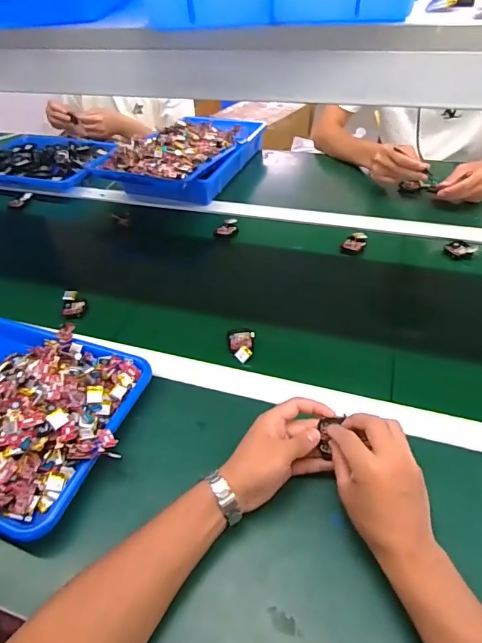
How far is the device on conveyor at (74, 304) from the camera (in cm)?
76.6
